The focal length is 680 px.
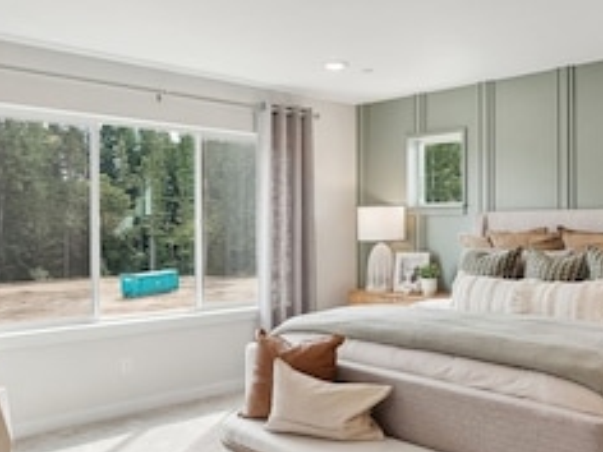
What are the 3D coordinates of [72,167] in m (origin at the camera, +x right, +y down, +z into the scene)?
(-1.47, -0.38, 4.66)

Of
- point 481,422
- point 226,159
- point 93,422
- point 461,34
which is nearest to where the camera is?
point 481,422

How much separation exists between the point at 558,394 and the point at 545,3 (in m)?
1.99

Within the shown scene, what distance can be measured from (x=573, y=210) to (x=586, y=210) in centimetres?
10

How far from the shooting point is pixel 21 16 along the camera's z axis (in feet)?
12.4

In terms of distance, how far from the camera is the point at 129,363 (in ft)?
15.8

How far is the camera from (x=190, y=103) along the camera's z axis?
506 centimetres

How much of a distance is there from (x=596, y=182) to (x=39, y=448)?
383 centimetres

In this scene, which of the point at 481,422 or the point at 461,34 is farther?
the point at 461,34

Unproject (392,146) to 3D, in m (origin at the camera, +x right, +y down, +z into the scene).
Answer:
(0.82, -0.69, 5.85)

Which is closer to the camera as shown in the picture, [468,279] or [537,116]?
[468,279]

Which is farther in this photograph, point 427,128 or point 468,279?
point 427,128

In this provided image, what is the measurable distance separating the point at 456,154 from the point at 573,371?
130 inches

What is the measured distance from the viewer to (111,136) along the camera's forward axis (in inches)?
189

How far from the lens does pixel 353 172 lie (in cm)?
609

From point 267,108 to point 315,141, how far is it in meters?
0.63

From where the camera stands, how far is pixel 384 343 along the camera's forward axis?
120 inches

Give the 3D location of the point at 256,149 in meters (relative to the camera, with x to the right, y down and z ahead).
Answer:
(-0.32, -0.61, 5.52)

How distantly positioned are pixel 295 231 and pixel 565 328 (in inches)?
113

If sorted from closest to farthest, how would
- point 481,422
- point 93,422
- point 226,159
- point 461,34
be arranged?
1. point 481,422
2. point 461,34
3. point 93,422
4. point 226,159

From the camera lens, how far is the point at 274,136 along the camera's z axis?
5.38 metres

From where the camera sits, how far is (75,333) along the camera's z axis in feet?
14.9

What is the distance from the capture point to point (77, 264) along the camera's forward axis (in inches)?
185
